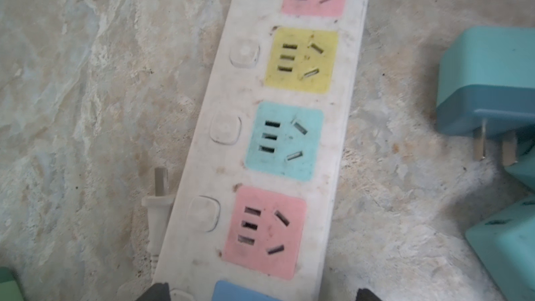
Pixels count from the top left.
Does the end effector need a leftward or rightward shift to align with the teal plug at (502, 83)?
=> right
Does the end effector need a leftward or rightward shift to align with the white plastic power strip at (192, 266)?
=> left
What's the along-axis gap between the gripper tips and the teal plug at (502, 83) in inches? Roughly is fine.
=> 2 inches
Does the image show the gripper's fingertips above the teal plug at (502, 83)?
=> no
